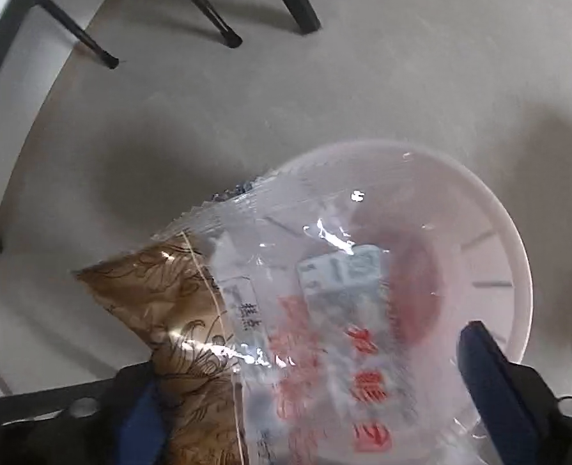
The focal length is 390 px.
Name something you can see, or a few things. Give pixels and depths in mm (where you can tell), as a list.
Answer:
- white bin (504,252): 270 mm
- plastic wrapper (316,335)

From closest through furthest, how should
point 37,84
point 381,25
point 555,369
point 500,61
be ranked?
1. point 555,369
2. point 500,61
3. point 381,25
4. point 37,84

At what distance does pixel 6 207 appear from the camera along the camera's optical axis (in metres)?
1.19

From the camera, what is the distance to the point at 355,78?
860mm

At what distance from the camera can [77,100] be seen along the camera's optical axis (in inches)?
44.19

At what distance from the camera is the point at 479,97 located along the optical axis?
773mm

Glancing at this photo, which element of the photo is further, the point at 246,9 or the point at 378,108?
the point at 246,9

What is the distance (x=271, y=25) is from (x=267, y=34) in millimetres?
32

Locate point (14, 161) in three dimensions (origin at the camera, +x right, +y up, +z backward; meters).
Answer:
(-1.000, 0.248, -1.175)

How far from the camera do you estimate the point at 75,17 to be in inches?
43.20

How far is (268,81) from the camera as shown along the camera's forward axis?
92.1 centimetres

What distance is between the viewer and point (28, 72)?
1.05 m

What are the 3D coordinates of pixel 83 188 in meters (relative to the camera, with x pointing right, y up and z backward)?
(-0.609, 0.127, -1.065)

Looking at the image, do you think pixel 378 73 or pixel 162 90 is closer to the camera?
pixel 378 73

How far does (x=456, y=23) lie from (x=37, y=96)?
4.407ft

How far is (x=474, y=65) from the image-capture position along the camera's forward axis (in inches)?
30.76

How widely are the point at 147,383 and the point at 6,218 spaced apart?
148.6 centimetres

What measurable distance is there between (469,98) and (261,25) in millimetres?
568
